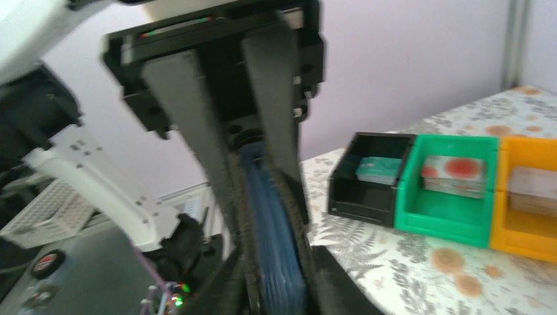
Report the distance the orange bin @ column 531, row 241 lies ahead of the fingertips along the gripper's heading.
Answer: Something like 204 millimeters.
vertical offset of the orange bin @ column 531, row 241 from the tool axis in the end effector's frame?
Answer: You'd move 166 millimeters down.
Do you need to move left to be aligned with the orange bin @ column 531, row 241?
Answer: nope
